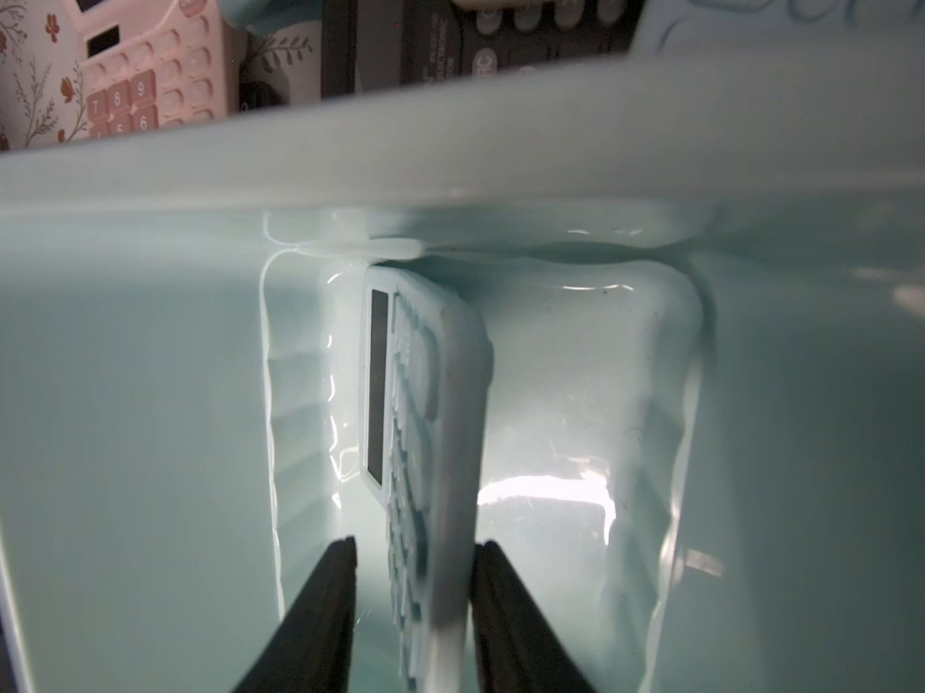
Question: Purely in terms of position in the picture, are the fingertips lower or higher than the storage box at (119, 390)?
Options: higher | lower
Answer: lower

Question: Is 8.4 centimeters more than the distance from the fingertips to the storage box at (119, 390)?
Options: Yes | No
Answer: No

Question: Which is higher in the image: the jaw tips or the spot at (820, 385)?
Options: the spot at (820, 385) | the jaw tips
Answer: the spot at (820, 385)

